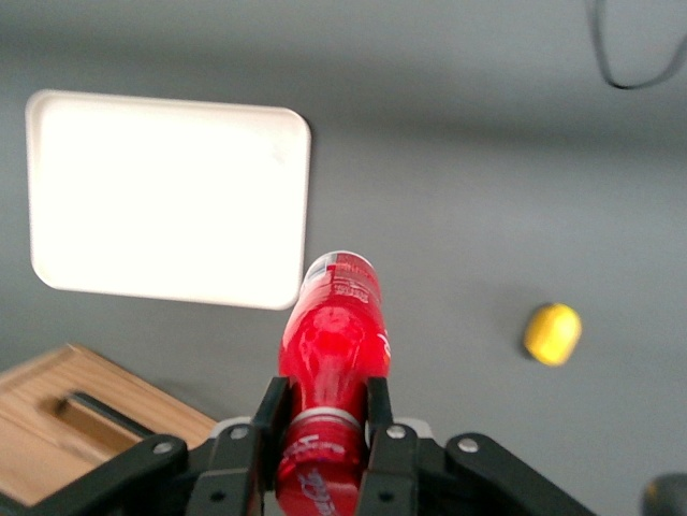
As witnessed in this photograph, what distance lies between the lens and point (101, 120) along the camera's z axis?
0.540m

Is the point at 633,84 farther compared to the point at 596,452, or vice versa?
the point at 596,452

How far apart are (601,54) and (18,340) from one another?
0.877 m

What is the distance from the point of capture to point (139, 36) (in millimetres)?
523

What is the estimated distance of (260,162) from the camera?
0.542m

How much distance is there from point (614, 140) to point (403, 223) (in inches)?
11.43

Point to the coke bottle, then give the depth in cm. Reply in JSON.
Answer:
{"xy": [331, 342], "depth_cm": 14.8}

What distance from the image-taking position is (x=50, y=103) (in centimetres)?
53.8

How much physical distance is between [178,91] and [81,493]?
1.785 ft

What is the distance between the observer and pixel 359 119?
53.2cm

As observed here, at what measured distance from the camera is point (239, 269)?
22.19 inches

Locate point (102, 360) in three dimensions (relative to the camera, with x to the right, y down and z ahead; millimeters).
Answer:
(-349, 145, 582)

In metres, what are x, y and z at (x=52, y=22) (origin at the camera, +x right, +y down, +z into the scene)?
(-0.378, -0.302, 0.523)

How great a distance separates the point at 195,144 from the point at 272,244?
0.164 metres

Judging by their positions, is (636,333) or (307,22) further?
(636,333)

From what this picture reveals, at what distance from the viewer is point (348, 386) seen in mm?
137

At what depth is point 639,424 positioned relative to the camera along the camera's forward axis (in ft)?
1.909

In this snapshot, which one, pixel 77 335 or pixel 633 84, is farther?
pixel 77 335

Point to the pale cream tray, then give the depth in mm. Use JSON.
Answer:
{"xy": [160, 194], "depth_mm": 553}
